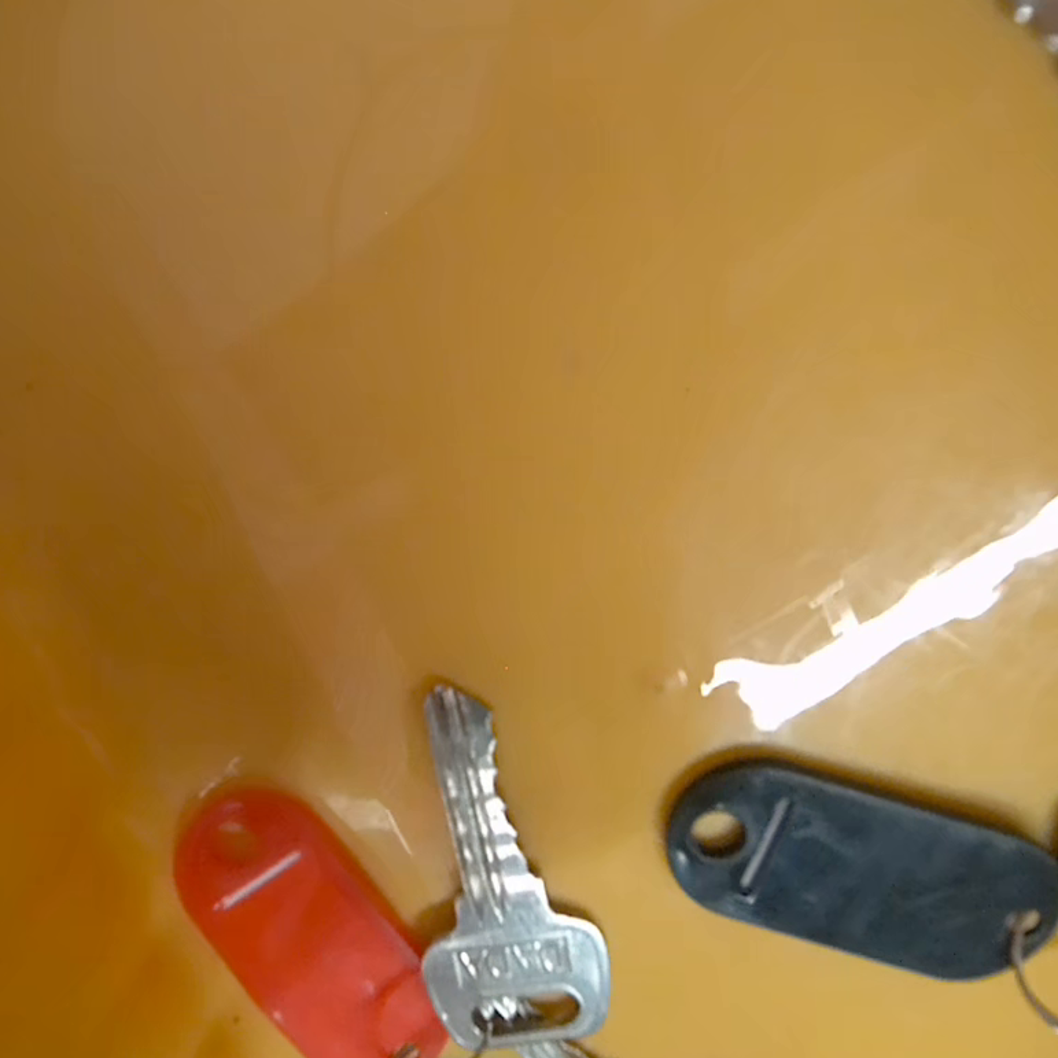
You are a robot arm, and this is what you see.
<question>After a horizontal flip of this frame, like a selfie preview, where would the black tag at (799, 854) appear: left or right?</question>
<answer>left</answer>
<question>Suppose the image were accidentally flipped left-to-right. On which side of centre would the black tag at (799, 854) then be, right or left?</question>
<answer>left</answer>
